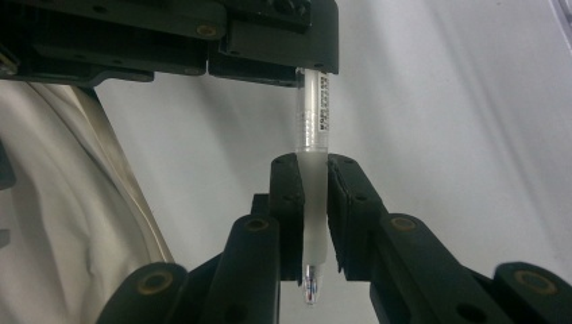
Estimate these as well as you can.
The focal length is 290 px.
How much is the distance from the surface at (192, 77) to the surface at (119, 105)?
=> Roughly 2 inches.
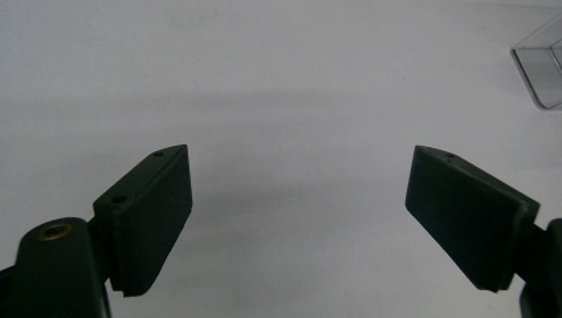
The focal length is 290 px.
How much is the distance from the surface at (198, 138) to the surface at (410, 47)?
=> Roughly 7 inches.
